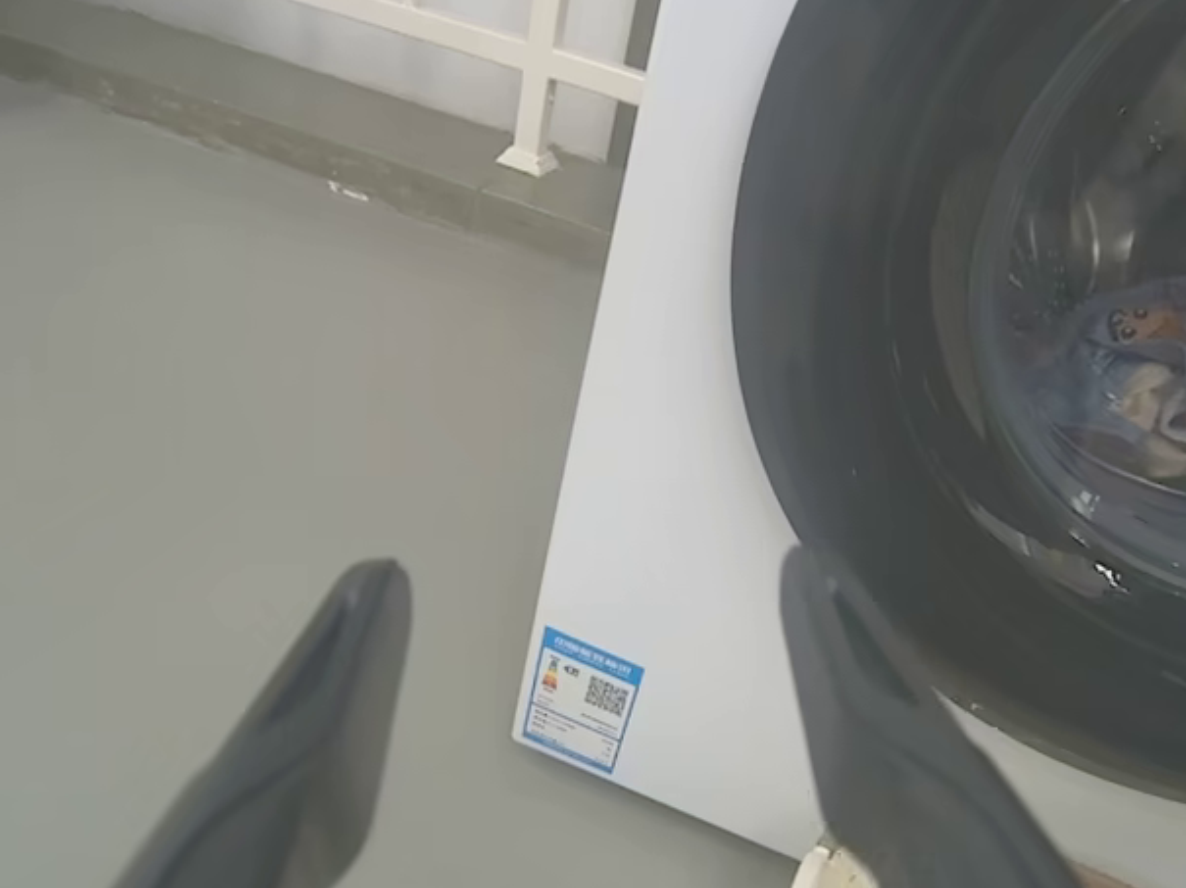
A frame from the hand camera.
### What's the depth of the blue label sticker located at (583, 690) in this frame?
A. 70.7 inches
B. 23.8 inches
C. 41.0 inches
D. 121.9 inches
B

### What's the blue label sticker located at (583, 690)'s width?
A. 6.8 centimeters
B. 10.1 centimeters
A

